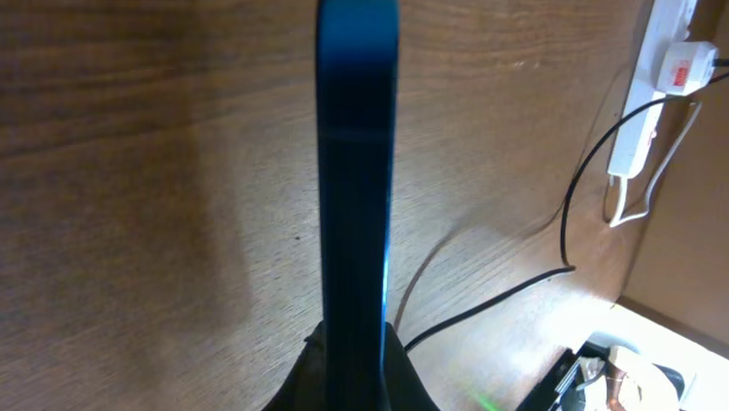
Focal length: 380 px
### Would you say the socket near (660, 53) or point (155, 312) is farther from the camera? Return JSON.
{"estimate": "socket near (660, 53)"}

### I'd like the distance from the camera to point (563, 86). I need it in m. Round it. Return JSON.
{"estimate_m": 0.31}

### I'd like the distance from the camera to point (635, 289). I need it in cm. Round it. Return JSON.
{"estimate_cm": 87}

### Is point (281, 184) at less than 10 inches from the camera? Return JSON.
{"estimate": true}

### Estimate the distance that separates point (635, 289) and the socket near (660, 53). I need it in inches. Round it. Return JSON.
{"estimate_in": 26}

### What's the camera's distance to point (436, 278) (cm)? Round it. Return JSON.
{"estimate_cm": 26}

